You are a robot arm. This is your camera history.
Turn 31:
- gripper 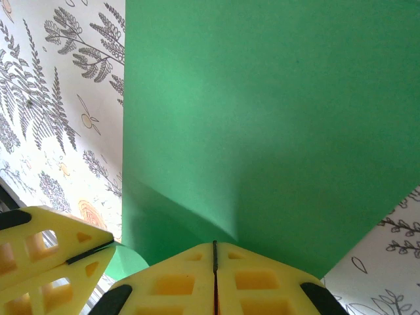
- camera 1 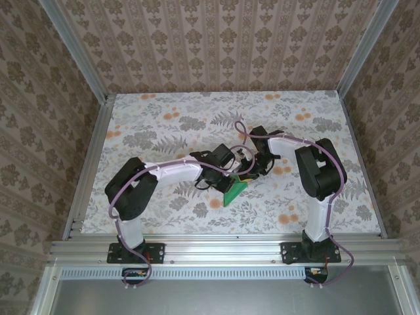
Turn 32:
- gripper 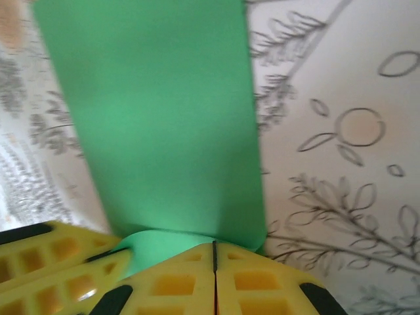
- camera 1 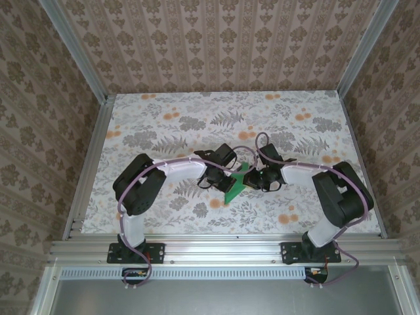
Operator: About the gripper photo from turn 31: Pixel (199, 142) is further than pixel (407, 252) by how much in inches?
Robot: My estimate is 1.0 in.
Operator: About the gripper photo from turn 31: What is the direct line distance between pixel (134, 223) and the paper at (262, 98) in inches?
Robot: 4.2 in
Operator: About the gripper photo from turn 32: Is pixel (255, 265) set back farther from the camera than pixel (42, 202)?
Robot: nope
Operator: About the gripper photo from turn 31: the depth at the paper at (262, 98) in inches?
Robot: Depth: 2.7 in.
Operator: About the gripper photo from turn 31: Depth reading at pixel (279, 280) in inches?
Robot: Close to 2.5 in.
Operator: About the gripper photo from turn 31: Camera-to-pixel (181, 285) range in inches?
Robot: Pixel (181, 285) sits about 2.8 in away.
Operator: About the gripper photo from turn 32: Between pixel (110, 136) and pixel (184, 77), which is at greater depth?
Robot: Pixel (110, 136) is further.
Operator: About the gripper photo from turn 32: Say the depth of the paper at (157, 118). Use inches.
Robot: Maybe 3.6 in.
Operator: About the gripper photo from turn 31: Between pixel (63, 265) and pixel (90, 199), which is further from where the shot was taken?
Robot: Pixel (90, 199), by depth.
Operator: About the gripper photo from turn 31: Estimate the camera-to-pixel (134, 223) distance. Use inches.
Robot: Roughly 5.6 in from the viewpoint.
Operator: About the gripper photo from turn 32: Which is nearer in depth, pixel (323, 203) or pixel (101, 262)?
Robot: Pixel (323, 203) is closest.
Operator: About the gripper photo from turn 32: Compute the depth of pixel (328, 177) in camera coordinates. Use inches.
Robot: Looks like 2.5 in.
